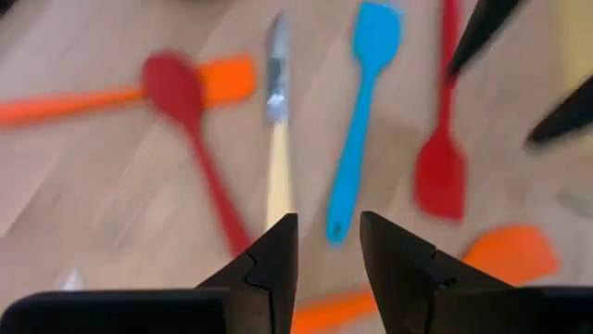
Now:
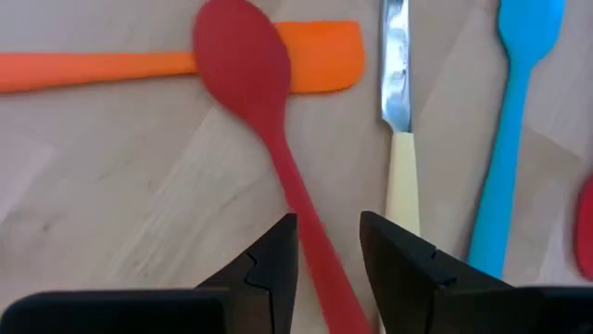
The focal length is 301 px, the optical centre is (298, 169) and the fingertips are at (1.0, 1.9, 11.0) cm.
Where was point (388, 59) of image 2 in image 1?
[272, 78]
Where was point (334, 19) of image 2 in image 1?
[235, 58]
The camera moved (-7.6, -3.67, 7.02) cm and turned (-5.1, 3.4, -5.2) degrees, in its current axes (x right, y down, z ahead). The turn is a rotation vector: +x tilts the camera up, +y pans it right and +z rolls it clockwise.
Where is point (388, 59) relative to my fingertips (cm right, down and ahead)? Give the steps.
In image 1: (272, 78)
Lens distortion: small
With the camera's turn undone = (272, 78) rotated by (5.1, -3.4, 5.2) degrees = (263, 44)
Parallax in x = 263 - 388 = -125 px
Pixels from centre = 263 - 298 = -35 px
Depth = (focal length * move right - pixels from centre * move ahead) / parallax = (301 * (-7.6) - (-35) * 7.02) / (-125) = (-2287.6 - (-245.7)) / (-125) = -2041.9 / (-125) = 16.3 cm
Right of the camera = (x - centre x) * depth / focal length = (388 - 298) * 16.3 / 301 = 4.9 cm
Down from the camera = (y - centre y) * depth / focal length = (59 - 169) * 16.3 / 301 = -6.0 cm
From the fingertips = (right, down, depth) - fingertips = (4.9, -6.0, 16.3) - (1.0, 1.9, 11.0) = (3.9, -7.9, 5.3) cm
Would closing now pinch that exact spot? no
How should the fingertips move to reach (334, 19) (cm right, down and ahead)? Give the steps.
In image 1: (235, 58)
Lens distortion: small
With the camera's turn undone = (235, 58) rotated by (5.1, -3.4, 5.2) degrees = (225, 18)
Parallax in x = 225 - 334 = -109 px
Pixels from centre = 225 - 298 = -73 px
Depth = (focal length * move right - pixels from centre * move ahead) / parallax = (301 * (-7.6) - (-73) * 7.02) / (-109) = (-2287.6 - (-512.46)) / (-109) = -1775.14 / (-109) = 16.3 cm
Right of the camera = (x - centre x) * depth / focal length = (334 - 298) * 16.3 / 301 = 1.9 cm
Down from the camera = (y - centre y) * depth / focal length = (19 - 169) * 16.3 / 301 = -8.1 cm
From the fingertips = (right, down, depth) - fingertips = (1.9, -8.1, 16.3) - (1.0, 1.9, 11.0) = (0.9, -10.0, 5.3) cm
Would closing now pinch that exact spot? no
